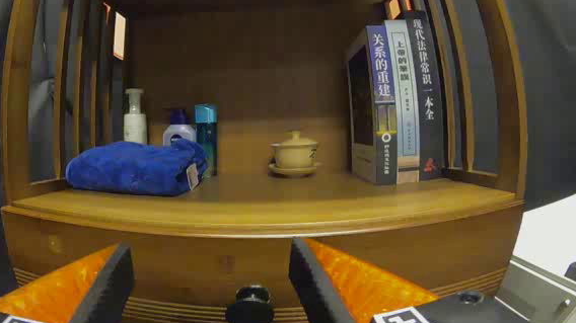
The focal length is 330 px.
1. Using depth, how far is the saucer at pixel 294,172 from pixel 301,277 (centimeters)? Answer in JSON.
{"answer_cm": 39.0}
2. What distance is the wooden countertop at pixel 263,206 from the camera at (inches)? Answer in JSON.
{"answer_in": 13.5}
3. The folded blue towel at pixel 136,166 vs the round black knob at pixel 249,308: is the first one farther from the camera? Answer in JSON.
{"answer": true}
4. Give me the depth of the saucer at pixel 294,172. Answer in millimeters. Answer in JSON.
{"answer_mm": 529}
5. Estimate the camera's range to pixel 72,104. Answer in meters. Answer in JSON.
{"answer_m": 0.411}
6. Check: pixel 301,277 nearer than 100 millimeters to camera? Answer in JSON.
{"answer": false}
